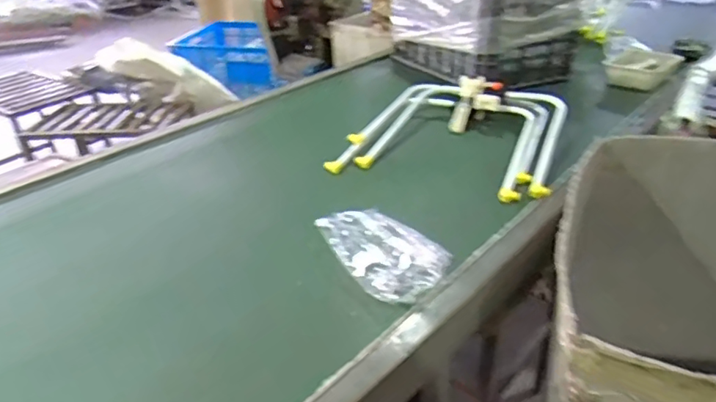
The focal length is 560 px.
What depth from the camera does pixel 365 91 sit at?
220.2cm

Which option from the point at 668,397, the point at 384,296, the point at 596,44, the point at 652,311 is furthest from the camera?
the point at 596,44

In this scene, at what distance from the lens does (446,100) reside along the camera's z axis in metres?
1.725

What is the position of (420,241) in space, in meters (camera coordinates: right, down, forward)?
(0.120, 0.078, 1.080)

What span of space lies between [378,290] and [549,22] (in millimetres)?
1314

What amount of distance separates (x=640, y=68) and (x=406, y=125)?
3.065ft

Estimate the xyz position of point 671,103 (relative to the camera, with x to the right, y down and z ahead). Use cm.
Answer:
(120.0, -37.5, 215.2)

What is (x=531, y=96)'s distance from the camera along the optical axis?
1.641m

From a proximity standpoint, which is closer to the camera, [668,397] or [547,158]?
[668,397]

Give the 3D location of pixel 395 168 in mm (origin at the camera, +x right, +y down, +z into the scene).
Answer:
(113, -99, 1708)

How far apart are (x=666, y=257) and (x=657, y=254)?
0.021 meters

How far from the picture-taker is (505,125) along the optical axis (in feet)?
5.578

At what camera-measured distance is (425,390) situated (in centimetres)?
105.1

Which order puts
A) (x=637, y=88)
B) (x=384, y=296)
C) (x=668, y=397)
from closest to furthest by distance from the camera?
(x=668, y=397) → (x=384, y=296) → (x=637, y=88)

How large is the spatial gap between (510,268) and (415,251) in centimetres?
23.9

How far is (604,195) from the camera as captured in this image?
1410mm

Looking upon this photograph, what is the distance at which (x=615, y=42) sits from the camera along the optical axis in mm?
2398

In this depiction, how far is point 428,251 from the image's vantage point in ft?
3.456

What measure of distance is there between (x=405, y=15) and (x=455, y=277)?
142.0cm

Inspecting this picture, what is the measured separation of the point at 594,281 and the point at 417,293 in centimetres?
83.7

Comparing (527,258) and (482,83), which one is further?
(482,83)

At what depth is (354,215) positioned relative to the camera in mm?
1128

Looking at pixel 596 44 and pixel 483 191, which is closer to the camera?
pixel 483 191
